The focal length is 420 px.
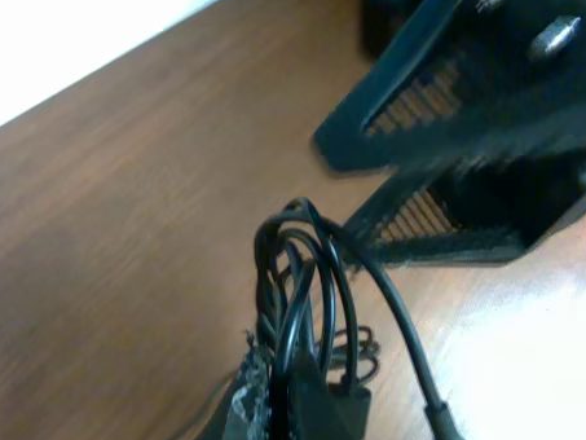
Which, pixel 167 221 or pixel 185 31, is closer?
pixel 167 221

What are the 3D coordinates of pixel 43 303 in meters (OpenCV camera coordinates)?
(-0.216, 0.072, 0.358)

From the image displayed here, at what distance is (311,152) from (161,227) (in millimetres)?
193

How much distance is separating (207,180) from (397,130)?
0.368 m

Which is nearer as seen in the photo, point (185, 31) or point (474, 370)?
point (474, 370)

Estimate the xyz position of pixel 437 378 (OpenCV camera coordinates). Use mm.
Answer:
(124, 136, 358)

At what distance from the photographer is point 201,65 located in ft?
1.871

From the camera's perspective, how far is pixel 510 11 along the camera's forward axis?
0.360 feet

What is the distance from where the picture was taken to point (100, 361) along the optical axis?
0.335 m

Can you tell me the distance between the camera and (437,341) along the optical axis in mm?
378

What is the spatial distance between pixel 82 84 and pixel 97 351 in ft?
1.146

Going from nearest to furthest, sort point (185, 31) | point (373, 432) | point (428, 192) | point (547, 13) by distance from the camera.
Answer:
point (547, 13)
point (428, 192)
point (373, 432)
point (185, 31)

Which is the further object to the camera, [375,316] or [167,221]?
[167,221]

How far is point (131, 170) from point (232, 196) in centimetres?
11.4

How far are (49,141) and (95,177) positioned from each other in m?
0.078

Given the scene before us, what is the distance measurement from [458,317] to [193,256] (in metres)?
0.256

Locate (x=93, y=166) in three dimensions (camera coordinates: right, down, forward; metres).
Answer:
(-0.215, -0.058, 0.451)

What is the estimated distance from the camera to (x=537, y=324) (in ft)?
1.306

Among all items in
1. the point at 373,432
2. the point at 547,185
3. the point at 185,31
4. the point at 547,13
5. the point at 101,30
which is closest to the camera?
the point at 547,13

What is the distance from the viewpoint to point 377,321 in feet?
1.252

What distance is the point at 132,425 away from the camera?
0.311 m

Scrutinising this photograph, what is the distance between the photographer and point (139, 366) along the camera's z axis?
1.102ft

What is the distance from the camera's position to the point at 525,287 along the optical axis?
42.0 cm
